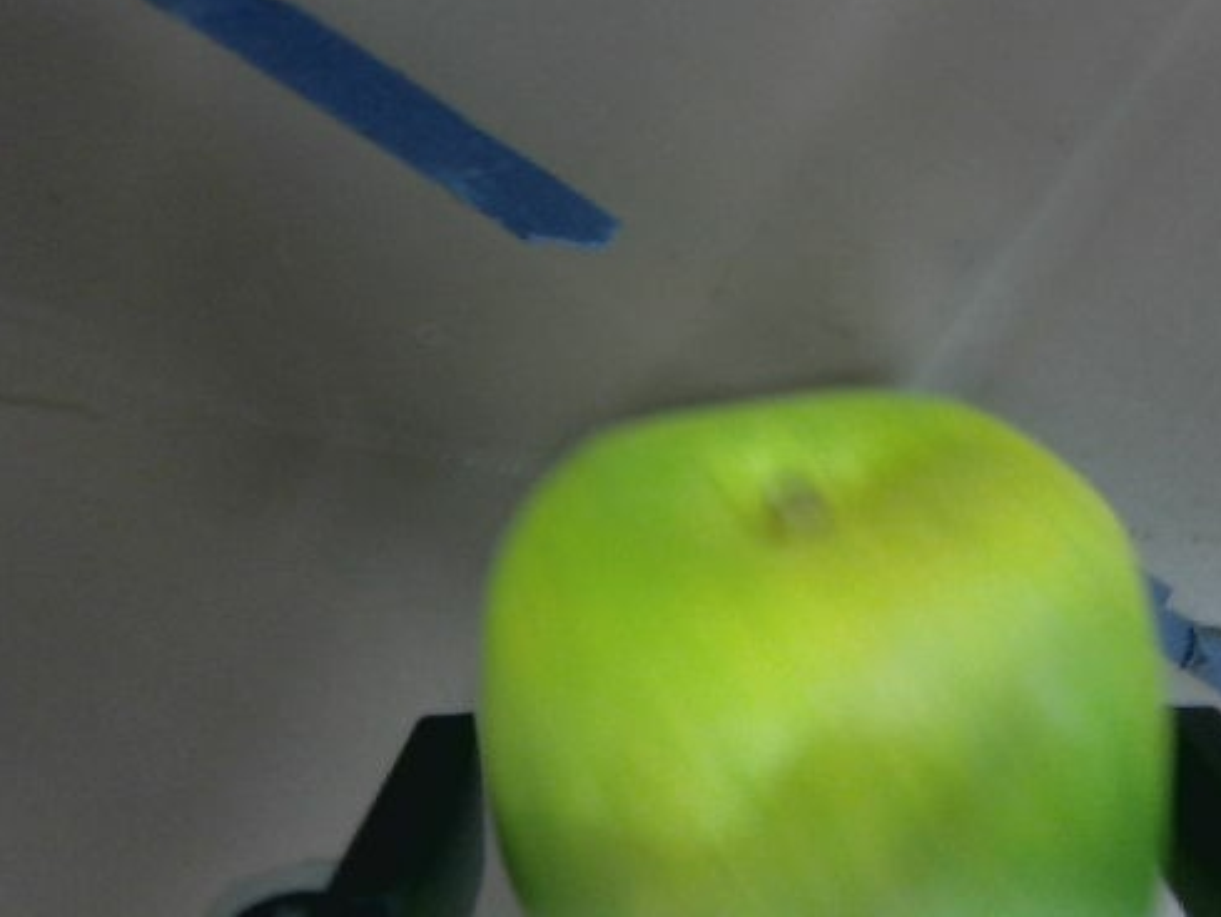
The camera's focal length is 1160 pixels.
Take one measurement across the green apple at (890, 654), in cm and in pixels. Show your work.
Actual span ≈ 9.7 cm
Opposite edges: (484, 654), (1159, 654)
Span in pixels = 1159 − 484 = 675 px
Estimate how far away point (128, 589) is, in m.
0.169
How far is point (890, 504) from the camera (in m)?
0.159
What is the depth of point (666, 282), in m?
0.168
